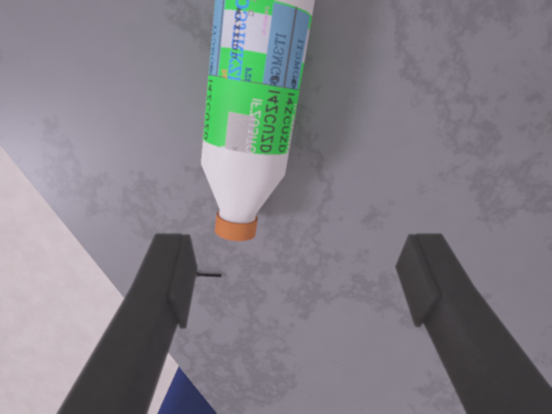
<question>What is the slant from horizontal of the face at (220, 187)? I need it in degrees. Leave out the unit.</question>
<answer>38</answer>
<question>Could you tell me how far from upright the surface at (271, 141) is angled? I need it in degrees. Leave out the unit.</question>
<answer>52</answer>
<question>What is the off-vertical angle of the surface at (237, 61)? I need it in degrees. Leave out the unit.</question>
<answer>76</answer>
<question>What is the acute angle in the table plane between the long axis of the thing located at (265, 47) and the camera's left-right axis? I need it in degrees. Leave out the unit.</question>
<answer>81</answer>
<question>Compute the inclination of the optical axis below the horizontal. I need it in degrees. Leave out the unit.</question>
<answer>71</answer>
